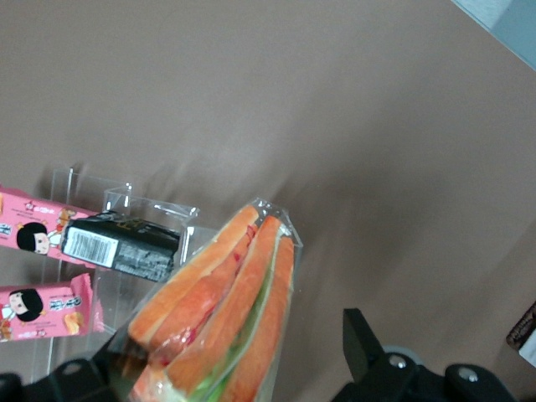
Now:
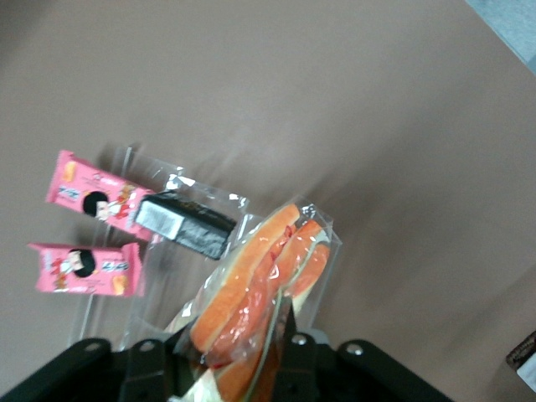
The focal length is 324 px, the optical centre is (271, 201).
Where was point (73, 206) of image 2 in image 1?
[6, 243]
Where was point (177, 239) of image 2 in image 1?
[116, 266]
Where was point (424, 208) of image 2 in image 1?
[398, 192]
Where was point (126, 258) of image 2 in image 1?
[77, 292]
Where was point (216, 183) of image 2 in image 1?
[172, 196]
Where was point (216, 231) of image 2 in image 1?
[158, 251]
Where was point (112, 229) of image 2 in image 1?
[63, 261]
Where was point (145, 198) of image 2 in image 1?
[70, 225]
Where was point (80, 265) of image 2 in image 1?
[24, 308]
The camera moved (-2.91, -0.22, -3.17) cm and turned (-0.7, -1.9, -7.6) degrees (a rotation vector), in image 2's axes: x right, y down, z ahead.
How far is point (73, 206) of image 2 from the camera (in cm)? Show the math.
In image 1: (6, 243)
Lens distortion: small
With the camera's turn undone = (6, 243) rotated by (0.7, 1.9, 7.6) degrees = (21, 204)
Shift in x = 21 - 73 = -52 px
Pixels from centre = 21 - 271 = -250 px
Depth = (focal length * move right - pixels from centre * move ahead) / shift = (324 * (-2.91) - (-250) * (-3.17)) / (-52) = (-942.84 - 792.5) / (-52) = -1735.34 / (-52) = 33.4 cm
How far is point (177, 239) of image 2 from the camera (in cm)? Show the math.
In image 1: (116, 266)
Lens distortion: small
With the camera's turn undone = (116, 266) rotated by (0.7, 1.9, 7.6) degrees = (122, 241)
Shift in x = 122 - 177 = -55 px
Pixels from centre = 122 - 271 = -149 px
Depth = (focal length * move right - pixels from centre * move ahead) / shift = (324 * (-2.91) - (-149) * (-3.17)) / (-55) = (-942.84 - 472.33) / (-55) = -1415.17 / (-55) = 25.7 cm
